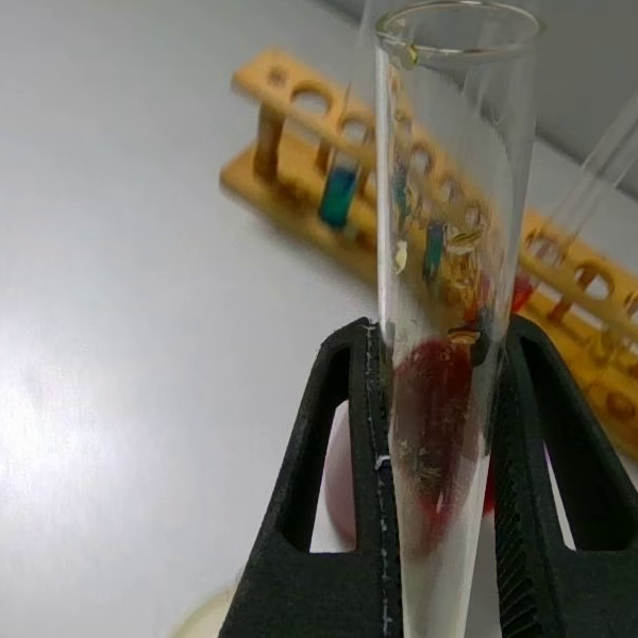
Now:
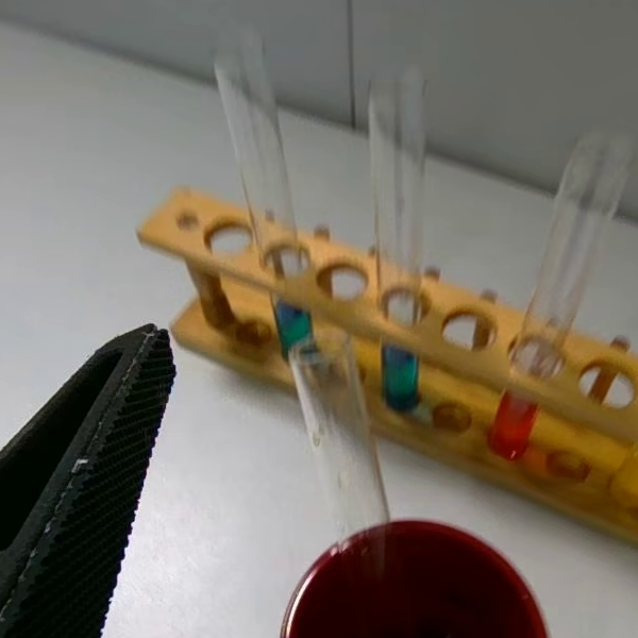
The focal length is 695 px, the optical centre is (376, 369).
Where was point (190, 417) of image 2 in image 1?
[229, 251]
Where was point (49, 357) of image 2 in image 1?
[102, 173]
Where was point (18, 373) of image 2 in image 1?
[73, 180]
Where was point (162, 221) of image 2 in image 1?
[255, 72]
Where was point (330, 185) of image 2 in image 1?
[362, 85]
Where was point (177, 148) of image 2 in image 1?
[225, 14]
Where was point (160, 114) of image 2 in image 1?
out of view
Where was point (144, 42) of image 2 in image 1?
out of view
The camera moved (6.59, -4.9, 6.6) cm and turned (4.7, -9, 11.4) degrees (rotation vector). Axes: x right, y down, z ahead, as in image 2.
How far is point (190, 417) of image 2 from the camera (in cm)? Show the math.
Match in image 1: (229, 251)
Lens distortion: small
Corrected for the turn = (229, 251) rotated by (-4.7, 9, -11.4) degrees = (326, 330)
Parallax in x = 326 - 190 = 136 px
Pixels from centre = 326 - 376 = -50 px
Depth = (focal length * move right - pixels from centre * move ahead) / parallax = (695 * 6.59 - (-50) * 6.6) / 136 = (4580.05 - (-330)) / 136 = 4910.05 / 136 = 36.1 cm
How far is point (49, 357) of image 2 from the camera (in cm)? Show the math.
Match in image 1: (102, 173)
Lens distortion: small
Corrected for the turn = (102, 173) rotated by (-4.7, 9, -11.4) degrees = (199, 285)
Parallax in x = 199 - 49 = 150 px
Pixels from centre = 199 - 376 = -177 px
Depth = (focal length * move right - pixels from centre * move ahead) / parallax = (695 * 6.59 - (-177) * 6.6) / 150 = (4580.05 - (-1168.2)) / 150 = 5748.25 / 150 = 38.3 cm
